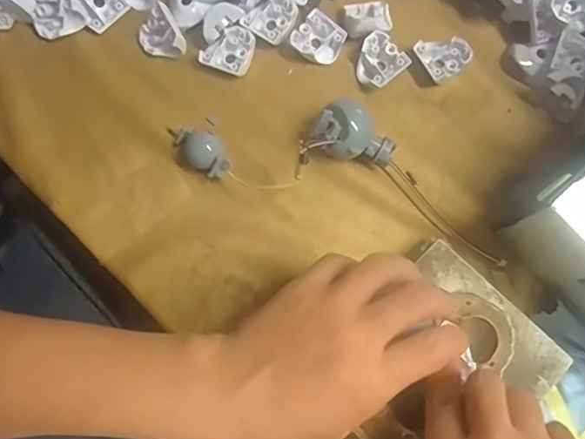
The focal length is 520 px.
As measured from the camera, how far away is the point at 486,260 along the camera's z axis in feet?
1.066

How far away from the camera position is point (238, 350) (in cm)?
23.5

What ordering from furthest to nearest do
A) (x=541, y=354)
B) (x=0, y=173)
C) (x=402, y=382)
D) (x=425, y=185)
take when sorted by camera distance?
(x=0, y=173), (x=425, y=185), (x=541, y=354), (x=402, y=382)

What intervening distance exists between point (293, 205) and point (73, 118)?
159 mm

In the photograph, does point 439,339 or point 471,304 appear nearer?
point 439,339

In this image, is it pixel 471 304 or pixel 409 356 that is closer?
pixel 409 356

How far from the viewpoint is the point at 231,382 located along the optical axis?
22.5 cm

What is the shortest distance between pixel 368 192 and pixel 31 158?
0.221 m

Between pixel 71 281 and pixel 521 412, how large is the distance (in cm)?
30.9

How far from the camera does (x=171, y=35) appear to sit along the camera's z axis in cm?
33.7

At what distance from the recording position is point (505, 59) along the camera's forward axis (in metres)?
0.361

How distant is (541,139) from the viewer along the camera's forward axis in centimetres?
34.1

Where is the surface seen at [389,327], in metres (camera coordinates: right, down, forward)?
(0.044, 0.049, 0.233)

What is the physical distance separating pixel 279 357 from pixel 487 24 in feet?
0.934

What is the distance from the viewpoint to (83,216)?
0.333 meters

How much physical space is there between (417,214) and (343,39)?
0.428 feet

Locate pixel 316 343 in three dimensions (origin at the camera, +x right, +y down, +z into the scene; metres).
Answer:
(0.011, 0.054, 0.226)

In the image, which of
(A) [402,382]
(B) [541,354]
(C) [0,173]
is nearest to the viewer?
(A) [402,382]

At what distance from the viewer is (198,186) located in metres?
0.336

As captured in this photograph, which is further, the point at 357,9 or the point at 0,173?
the point at 0,173

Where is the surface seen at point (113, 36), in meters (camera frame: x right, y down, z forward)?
(-0.123, -0.126, 0.358)

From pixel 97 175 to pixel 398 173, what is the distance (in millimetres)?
197

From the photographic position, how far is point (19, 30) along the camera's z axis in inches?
14.20
